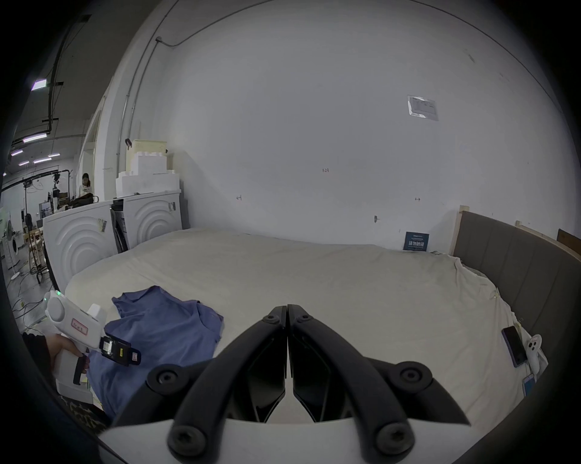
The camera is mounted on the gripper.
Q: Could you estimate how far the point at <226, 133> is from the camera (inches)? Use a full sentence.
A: The estimated depth of the point at <226, 133> from the camera is 46 inches.
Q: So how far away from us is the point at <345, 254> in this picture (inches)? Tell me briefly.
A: The camera depth at the point at <345, 254> is 34 inches.
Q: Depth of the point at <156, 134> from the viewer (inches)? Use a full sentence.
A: The z-distance from the camera to the point at <156, 134> is 57 inches.
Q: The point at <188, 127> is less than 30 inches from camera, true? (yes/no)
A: no
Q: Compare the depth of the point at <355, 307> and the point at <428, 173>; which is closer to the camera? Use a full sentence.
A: Of the point at <355, 307> and the point at <428, 173>, the one in front from the camera's view is the point at <355, 307>.
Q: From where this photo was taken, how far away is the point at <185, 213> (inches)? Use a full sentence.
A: The image puts the point at <185, 213> at a depth of 59 inches.
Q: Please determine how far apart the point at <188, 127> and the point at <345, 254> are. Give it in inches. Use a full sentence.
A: The straight-line distance between the point at <188, 127> and the point at <345, 254> is 69 inches.
